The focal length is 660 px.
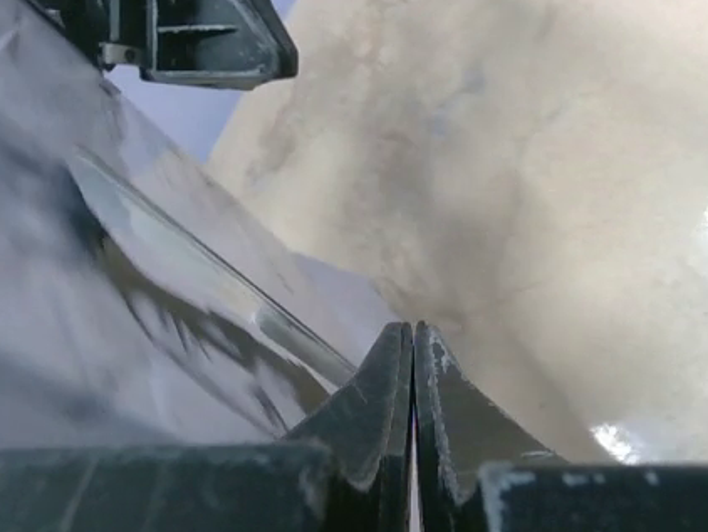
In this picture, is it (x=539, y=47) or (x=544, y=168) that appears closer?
(x=544, y=168)

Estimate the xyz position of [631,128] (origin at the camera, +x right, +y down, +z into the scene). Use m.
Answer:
(0.131, -0.065, 0.298)

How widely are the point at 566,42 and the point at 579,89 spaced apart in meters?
0.035

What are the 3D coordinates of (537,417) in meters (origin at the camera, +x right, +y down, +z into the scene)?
(0.084, 0.069, 0.297)

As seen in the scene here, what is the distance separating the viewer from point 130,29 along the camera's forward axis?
33.7 centimetres

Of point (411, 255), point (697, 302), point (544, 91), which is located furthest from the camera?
point (411, 255)

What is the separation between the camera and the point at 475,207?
37.3 centimetres

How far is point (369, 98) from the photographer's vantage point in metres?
0.507

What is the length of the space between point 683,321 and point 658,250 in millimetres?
34

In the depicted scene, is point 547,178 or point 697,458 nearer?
point 697,458

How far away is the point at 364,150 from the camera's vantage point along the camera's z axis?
0.491 meters

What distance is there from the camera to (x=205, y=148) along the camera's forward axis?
0.792 m

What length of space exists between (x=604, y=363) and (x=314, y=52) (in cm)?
44.0

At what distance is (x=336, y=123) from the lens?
21.25 inches

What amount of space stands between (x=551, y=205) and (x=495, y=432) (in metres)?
0.262

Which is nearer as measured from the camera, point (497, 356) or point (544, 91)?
point (497, 356)

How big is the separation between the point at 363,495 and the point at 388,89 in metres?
0.470

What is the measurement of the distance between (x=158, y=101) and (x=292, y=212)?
0.286 m

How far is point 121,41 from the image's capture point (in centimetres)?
33.6

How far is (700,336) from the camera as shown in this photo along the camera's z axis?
0.245 metres

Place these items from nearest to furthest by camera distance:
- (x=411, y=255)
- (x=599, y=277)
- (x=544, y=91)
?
1. (x=599, y=277)
2. (x=544, y=91)
3. (x=411, y=255)

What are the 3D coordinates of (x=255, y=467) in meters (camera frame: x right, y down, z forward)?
(-0.005, 0.010, 0.034)

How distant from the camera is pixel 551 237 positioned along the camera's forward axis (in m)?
0.320
